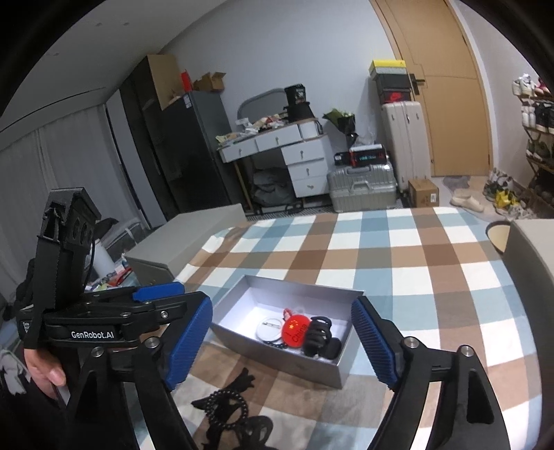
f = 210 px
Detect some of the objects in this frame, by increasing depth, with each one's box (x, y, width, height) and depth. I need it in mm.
1. black beaded bracelet: [205, 389, 44, 41]; 184 mm
2. red round badge: [282, 314, 29, 34]; 249 mm
3. white round badge: [256, 317, 28, 25]; 282 mm
4. gray open box: [212, 275, 151, 114]; 303 mm
5. brown cardboard box: [409, 179, 30, 29]; 1129 mm
6. white suitcase: [382, 101, 49, 90]; 1145 mm
7. silver suitcase: [328, 163, 69, 50]; 1306 mm
8. white drawer cabinet: [255, 125, 47, 27]; 1545 mm
9. white drawer cabinet: [282, 136, 47, 30]; 1564 mm
10. white drawer cabinet: [287, 159, 42, 22]; 1629 mm
11. brown cardboard box: [193, 72, 33, 20]; 1715 mm
12. white drawer cabinet: [220, 139, 38, 24]; 1718 mm
13. white drawer cabinet: [293, 175, 36, 23]; 1726 mm

